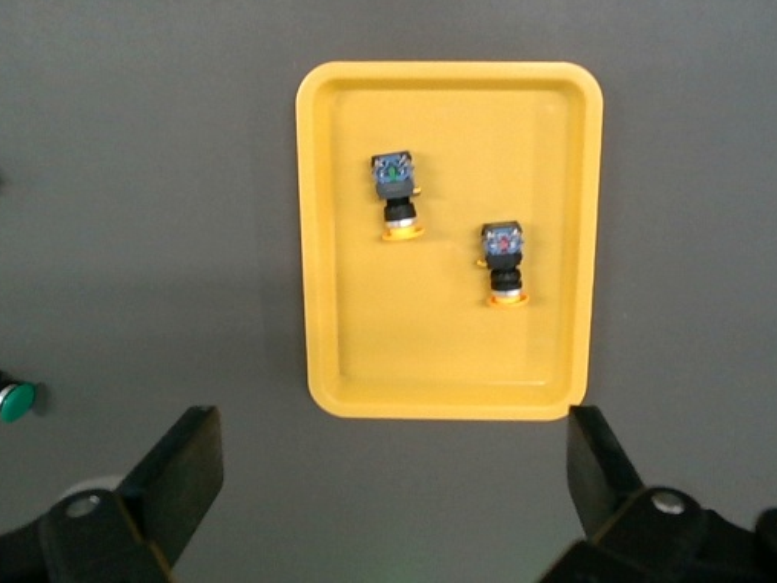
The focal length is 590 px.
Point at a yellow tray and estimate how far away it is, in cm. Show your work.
Pixel: (406, 338)
Edges: (449, 63), (449, 418)
Apparent size = 418 - 63 = 355 px
Actual size ≈ 33.4 cm
Distance = focal length · actual size / apparent size = 590 · 33.4 / 355 = 55.5 cm
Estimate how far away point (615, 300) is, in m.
0.572
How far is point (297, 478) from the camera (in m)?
0.624
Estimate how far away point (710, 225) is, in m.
0.553
